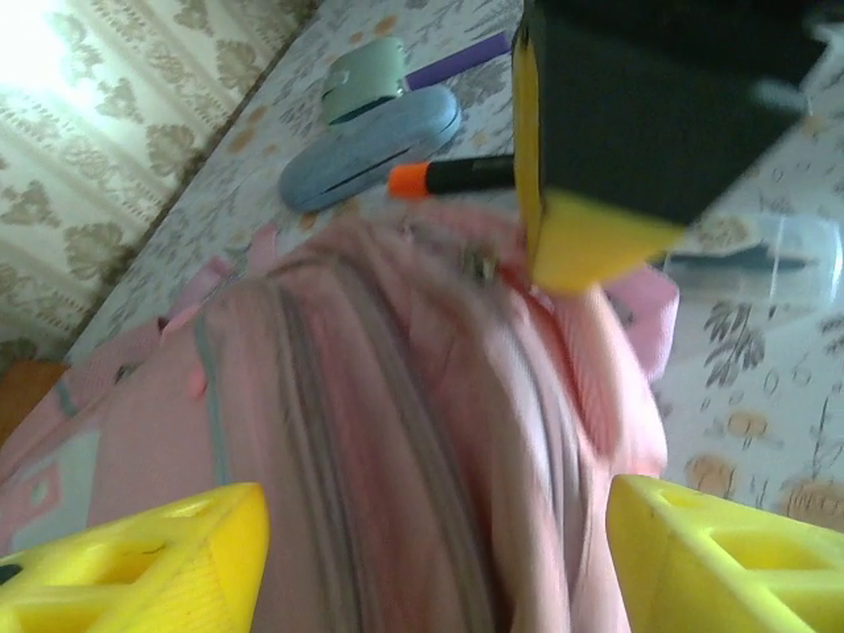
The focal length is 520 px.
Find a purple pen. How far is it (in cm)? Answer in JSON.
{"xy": [488, 49], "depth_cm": 42.9}
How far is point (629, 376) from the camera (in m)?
0.148
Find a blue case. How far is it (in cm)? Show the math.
Location: (352, 158)
Edge pixels: (280, 191), (458, 106)
Span in the image = √((458 - 280)² + (191 - 106)²) = 197 px
True span ≈ 16.1 cm
Distance = focal length · true span / span in the image = 520 · 16.1 / 197 = 42.5 cm
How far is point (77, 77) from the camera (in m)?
0.497
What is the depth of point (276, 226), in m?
0.447
